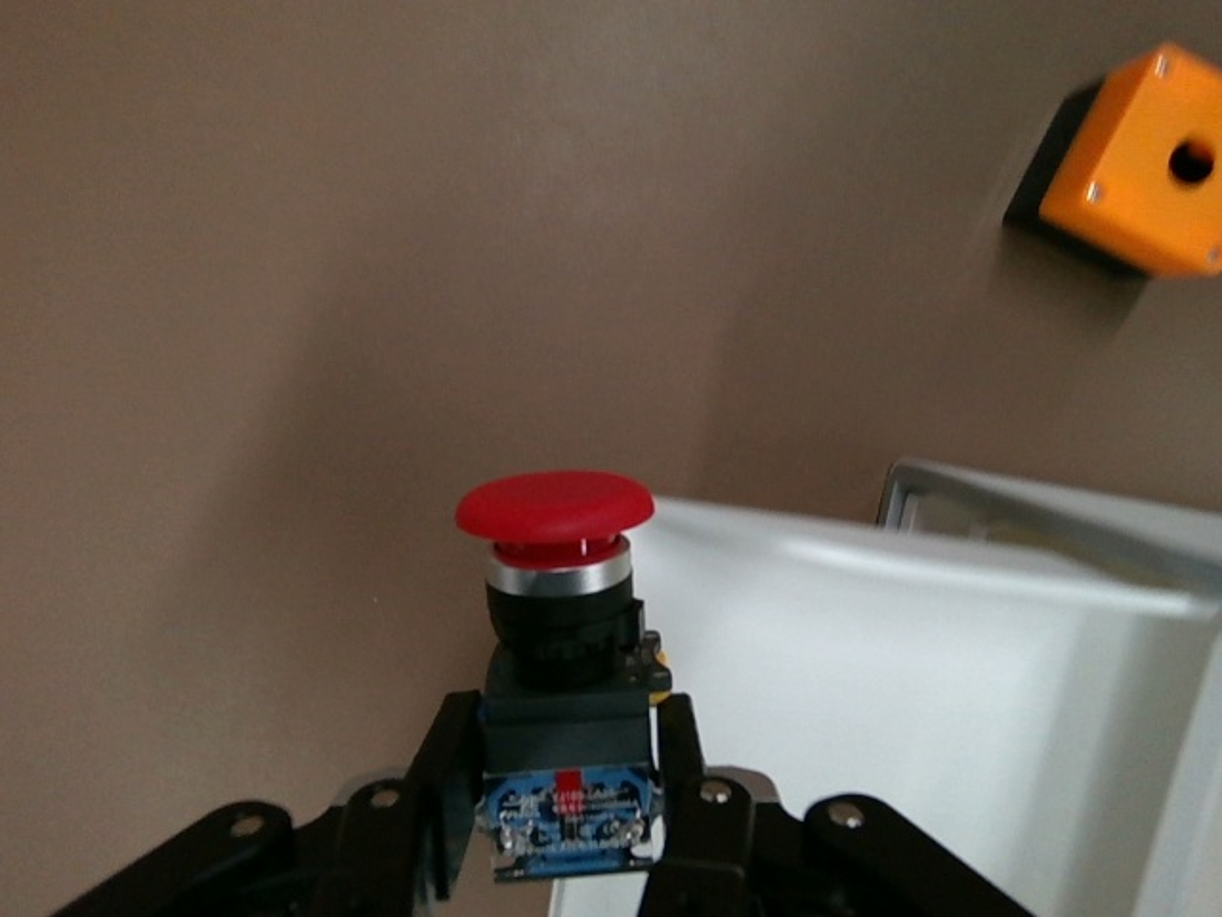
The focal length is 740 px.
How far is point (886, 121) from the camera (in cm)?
37.8
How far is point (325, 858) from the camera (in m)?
0.107
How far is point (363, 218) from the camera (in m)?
0.376
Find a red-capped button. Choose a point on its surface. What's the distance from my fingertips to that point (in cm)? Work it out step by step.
Where the fingertips would meet: at (566, 730), depth ≈ 16.4 cm
Red-capped button: at (545, 516), depth ≈ 13.7 cm
Ahead = object depth - fingertip depth = 13.7 - 16.4 = -2.7 cm
Right of the fingertips ≈ -0.2 cm
Down from the fingertips ≈ -4.9 cm
Distance = sqrt(ahead^2 + right^2 + down^2) = sqrt((-2.7)^2 + (-0.2)^2 + (-4.9)^2) = 5.6 cm
